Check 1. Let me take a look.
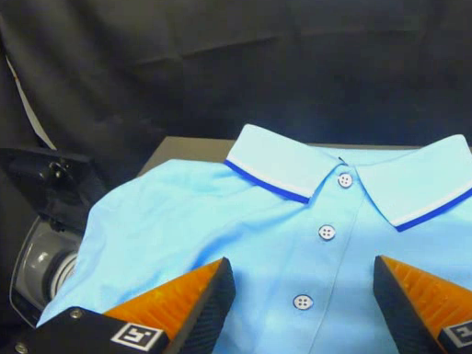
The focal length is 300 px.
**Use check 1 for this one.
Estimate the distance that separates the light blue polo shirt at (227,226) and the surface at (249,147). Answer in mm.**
77

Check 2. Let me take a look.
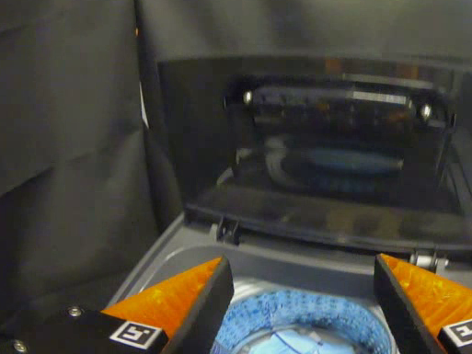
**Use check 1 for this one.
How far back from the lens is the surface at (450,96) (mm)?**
591

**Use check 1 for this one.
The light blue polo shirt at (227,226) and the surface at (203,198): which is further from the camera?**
surface at (203,198)

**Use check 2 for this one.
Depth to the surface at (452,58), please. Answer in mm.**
516

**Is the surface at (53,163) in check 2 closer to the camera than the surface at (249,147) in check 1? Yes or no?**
no

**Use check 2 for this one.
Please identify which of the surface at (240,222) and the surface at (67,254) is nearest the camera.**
surface at (240,222)

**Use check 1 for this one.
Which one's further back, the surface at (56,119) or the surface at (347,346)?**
surface at (56,119)

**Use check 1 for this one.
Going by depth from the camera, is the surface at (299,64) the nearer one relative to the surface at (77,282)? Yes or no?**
no

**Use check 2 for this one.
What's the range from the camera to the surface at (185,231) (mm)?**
372

